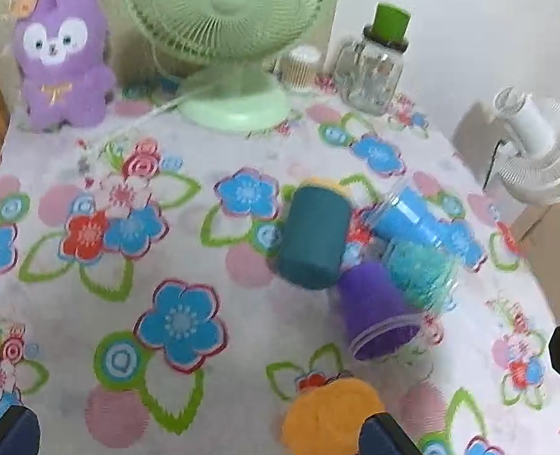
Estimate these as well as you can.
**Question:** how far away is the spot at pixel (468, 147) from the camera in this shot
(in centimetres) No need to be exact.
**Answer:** ~104cm

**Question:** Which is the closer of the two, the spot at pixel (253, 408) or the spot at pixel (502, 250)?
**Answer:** the spot at pixel (253, 408)

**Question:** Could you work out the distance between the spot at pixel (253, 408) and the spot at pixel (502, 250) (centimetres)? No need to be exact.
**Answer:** ~42cm

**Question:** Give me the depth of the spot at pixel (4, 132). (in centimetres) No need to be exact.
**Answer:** ~50cm

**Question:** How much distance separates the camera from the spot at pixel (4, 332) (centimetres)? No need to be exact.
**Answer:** ~30cm

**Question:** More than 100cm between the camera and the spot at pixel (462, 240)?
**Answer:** no

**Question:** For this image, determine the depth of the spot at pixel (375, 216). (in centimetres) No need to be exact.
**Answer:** ~44cm

